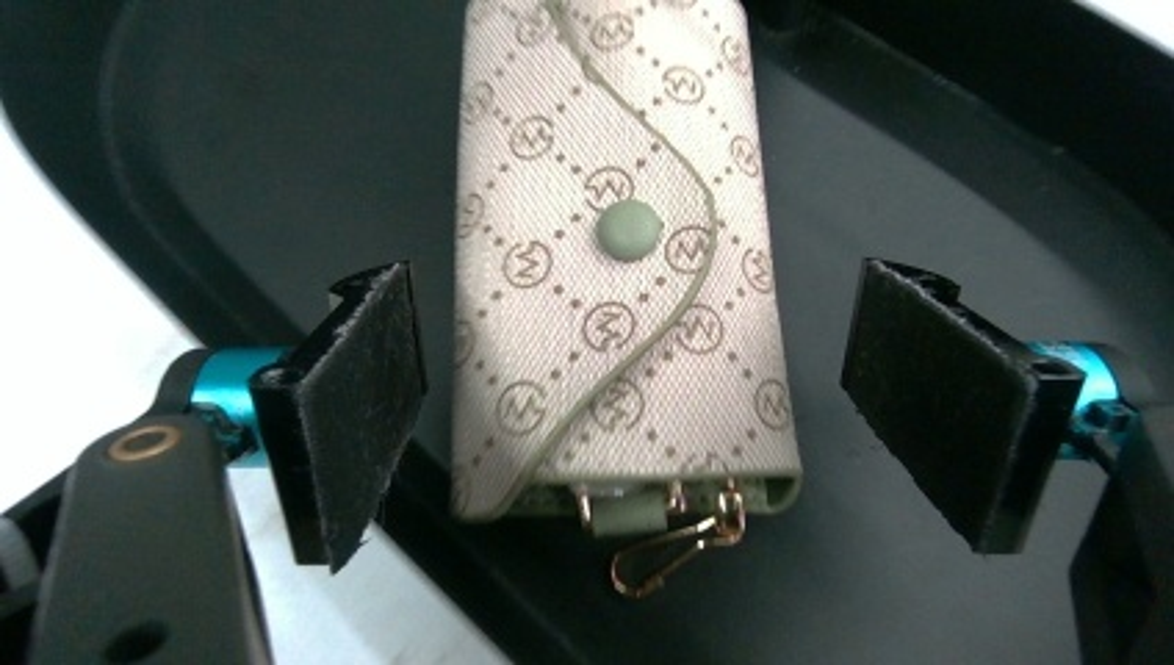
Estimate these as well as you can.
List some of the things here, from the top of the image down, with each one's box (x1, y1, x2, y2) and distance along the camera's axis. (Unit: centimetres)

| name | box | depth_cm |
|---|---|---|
| black tray | [0, 0, 1174, 662] | 14.3 |
| beige patterned wallet | [451, 0, 800, 535] | 9.2 |

